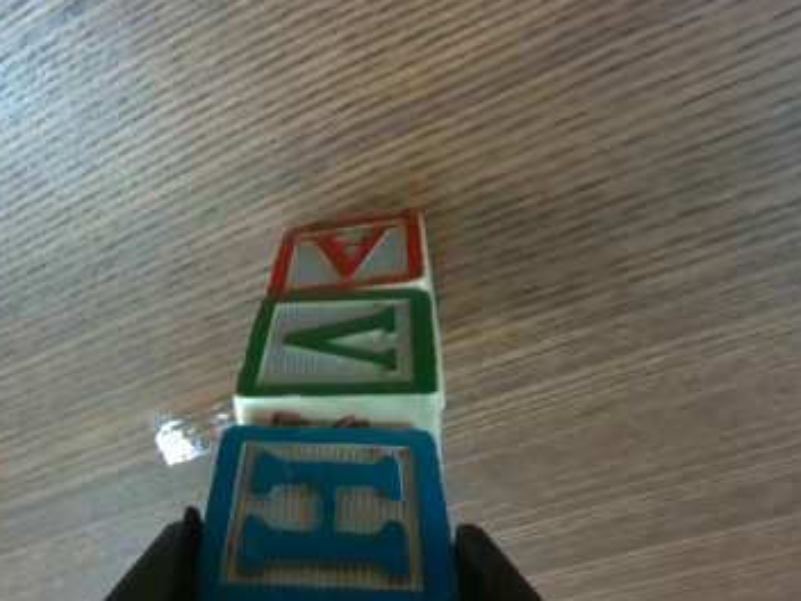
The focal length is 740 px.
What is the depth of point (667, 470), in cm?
18.6
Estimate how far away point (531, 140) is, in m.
0.147
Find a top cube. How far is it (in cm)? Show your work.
Pixel: (360, 253)
Opposite edges: (279, 255), (427, 251)
Size in pixels = √((427 - 279)² + (255 - 251)²) = 148 px
True size ≈ 2.9 cm
Distance from the camera = focal length × true size / size in pixels = 740 × 2.9 / 148 = 14.5 cm
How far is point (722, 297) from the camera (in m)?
0.160
